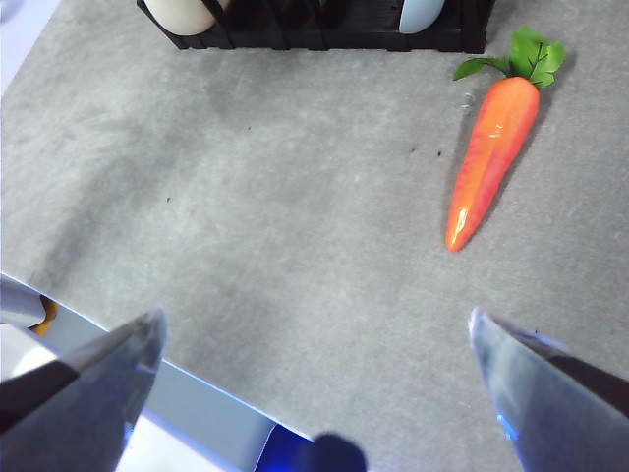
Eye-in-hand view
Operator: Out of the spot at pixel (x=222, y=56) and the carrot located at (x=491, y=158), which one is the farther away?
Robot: the spot at pixel (x=222, y=56)
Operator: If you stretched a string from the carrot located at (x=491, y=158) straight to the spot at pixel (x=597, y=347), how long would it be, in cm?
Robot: 14.7 centimetres
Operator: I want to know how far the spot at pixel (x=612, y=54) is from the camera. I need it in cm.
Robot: 35.2 centimetres
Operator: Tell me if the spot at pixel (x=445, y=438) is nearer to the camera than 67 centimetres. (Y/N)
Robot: Y
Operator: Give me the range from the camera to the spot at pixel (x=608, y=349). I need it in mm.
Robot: 285 millimetres
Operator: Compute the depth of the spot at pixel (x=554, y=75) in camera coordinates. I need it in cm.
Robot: 36.6 centimetres
